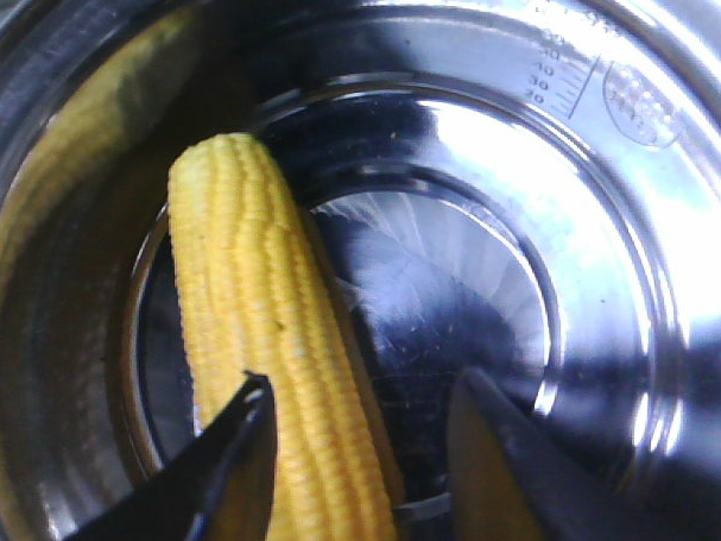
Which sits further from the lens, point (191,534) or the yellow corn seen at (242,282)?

The yellow corn seen at (242,282)

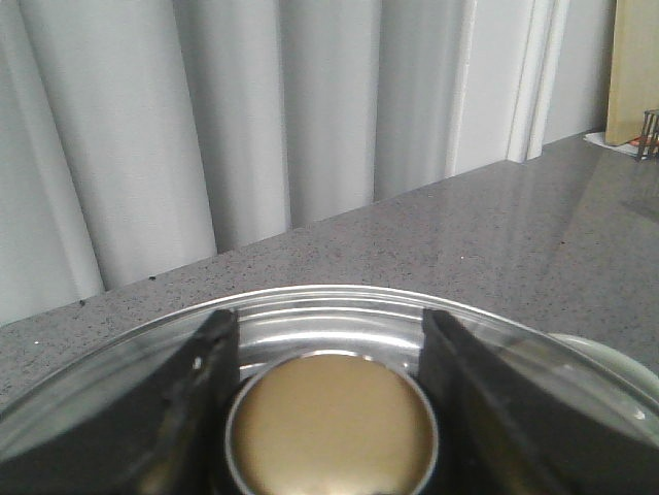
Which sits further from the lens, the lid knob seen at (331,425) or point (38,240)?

Point (38,240)

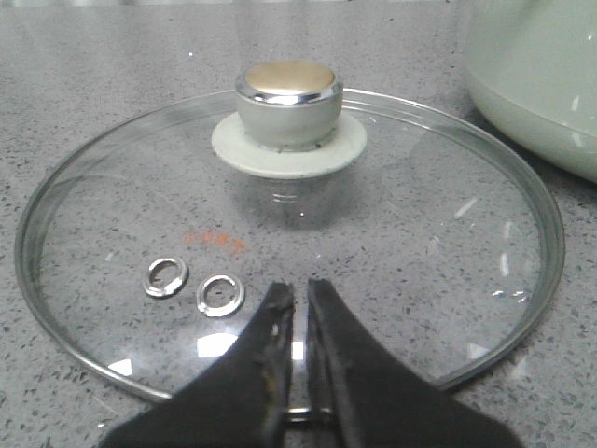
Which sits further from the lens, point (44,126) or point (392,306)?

Point (44,126)

